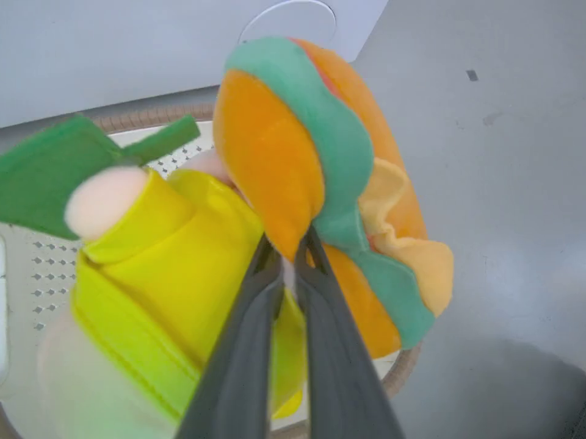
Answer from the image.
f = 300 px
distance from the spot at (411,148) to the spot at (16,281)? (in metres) That's roughly 0.453 m.
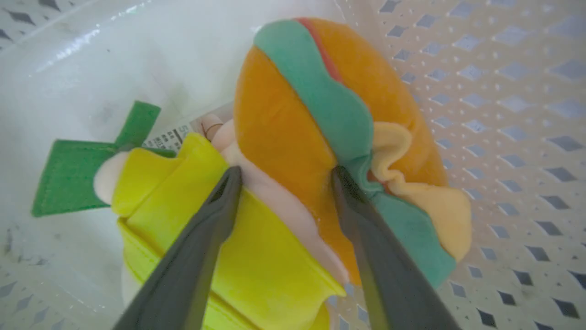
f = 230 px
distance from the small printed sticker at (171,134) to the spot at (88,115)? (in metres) That's roughly 0.048 m.
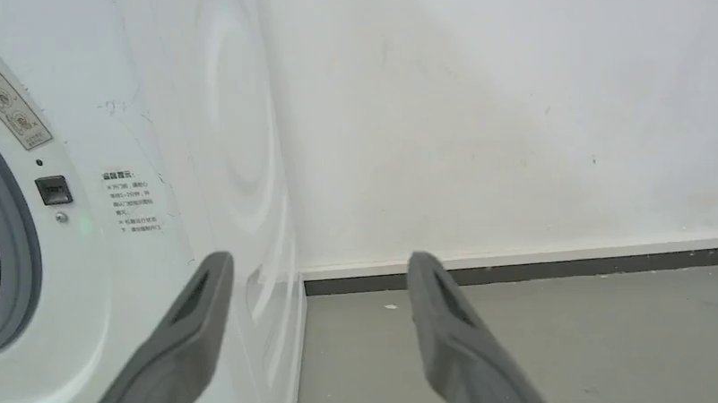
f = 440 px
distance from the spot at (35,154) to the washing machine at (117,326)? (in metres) That's roughly 0.149 m.
